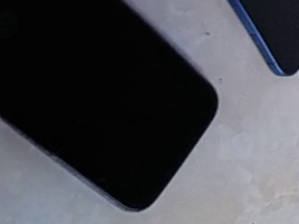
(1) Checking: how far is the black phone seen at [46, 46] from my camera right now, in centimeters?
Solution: 15.1 cm
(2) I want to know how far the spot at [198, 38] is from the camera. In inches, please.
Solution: 7.5 in
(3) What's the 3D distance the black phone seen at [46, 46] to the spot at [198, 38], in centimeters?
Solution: 7.7 cm
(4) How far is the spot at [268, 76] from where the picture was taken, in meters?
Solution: 0.212 m
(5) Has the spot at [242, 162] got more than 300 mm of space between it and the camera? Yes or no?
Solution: no
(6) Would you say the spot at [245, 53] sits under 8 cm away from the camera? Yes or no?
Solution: no
